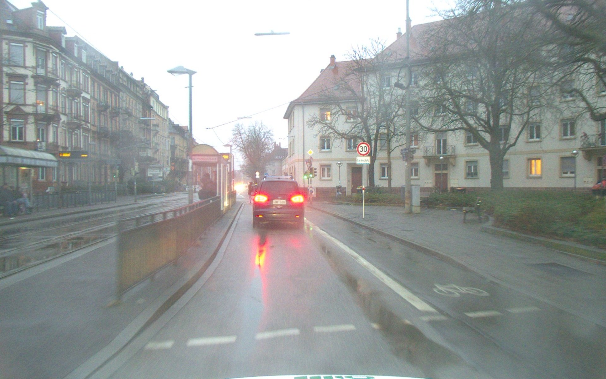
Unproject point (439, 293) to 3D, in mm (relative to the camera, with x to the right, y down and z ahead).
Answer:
(1939, 1505, 7500)

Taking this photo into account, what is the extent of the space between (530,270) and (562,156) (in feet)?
125

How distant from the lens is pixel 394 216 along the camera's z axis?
22398 mm

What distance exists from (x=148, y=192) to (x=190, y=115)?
68.5m

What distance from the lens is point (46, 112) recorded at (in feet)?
175

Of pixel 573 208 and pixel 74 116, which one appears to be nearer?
pixel 573 208

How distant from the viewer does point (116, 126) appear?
229ft

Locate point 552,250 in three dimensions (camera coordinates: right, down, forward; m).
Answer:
(5.35, 1.34, 11.13)

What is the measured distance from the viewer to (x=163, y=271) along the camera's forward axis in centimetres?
801

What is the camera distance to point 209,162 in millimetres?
22493

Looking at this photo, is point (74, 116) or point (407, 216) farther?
point (74, 116)

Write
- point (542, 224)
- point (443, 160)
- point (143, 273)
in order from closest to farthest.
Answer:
point (143, 273) < point (542, 224) < point (443, 160)

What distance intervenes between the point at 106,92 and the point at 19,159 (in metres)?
58.3

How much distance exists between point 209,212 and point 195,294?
797cm

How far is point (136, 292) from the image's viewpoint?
258 inches

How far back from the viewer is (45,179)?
53.1m

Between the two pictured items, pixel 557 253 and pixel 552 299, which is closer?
pixel 552 299

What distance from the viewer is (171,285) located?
7.27 m

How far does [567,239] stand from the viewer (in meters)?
11.5

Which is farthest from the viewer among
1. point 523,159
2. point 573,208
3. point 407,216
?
point 523,159

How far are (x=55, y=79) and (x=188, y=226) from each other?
5012 centimetres

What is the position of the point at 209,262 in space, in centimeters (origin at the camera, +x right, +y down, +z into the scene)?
(-185, 137, 960)

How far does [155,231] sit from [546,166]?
43148mm
